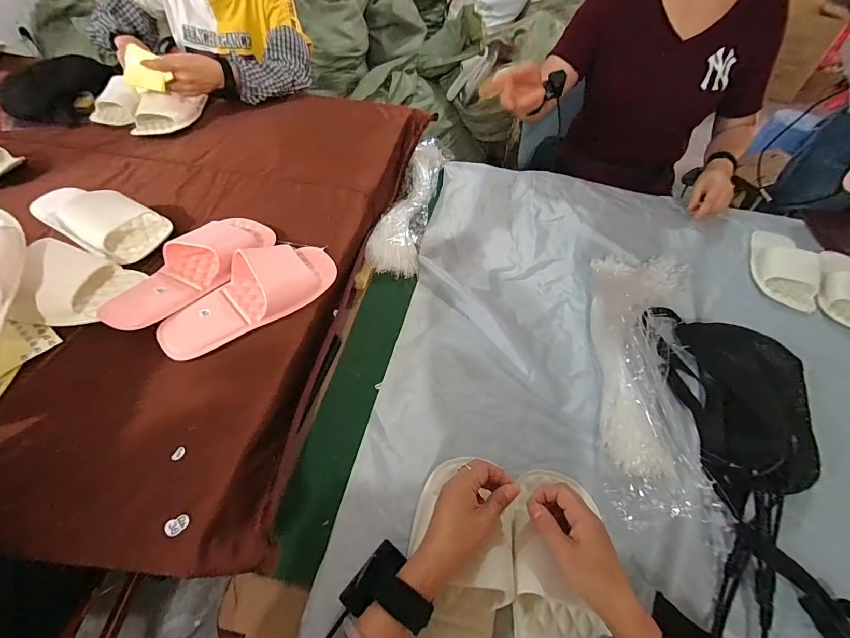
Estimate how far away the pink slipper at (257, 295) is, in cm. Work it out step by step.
Edges: (155, 337), (329, 255)
Real size parallel to the image plane ~ 24.7 cm
Size in pixels = sqrt((329 - 155)**2 + (337 - 255)**2) = 192 px
Focal length ~ 380 px
Distance = focal length * real size / size in pixels = 380 * 24.7 / 192 = 48.9 cm
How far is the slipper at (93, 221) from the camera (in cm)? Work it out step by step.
Edges: (49, 193), (156, 249)
Real size parallel to the image plane ~ 18.0 cm
Size in pixels = sqrt((156 - 49)**2 + (249 - 193)**2) = 121 px
Distance = focal length * real size / size in pixels = 380 * 18.0 / 121 = 56.5 cm
